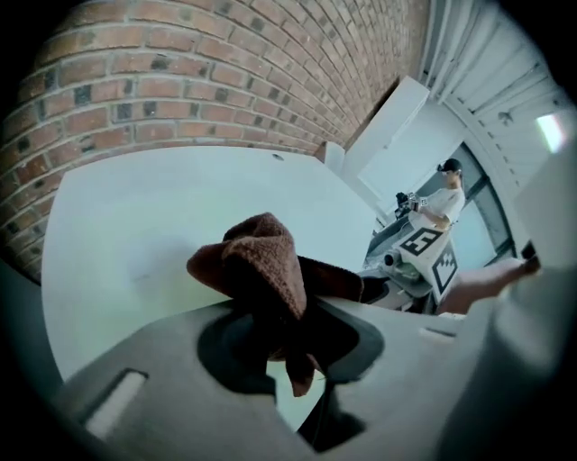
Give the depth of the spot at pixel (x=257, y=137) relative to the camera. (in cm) Approximately 51.1 cm.
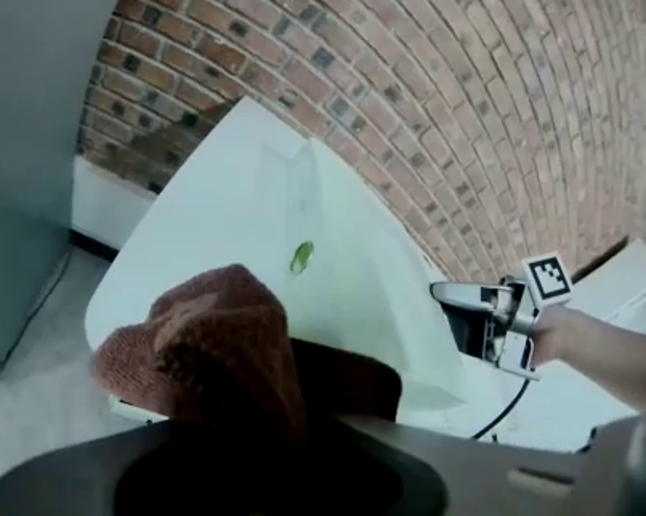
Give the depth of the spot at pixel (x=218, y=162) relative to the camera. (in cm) Approximately 23.7 cm.
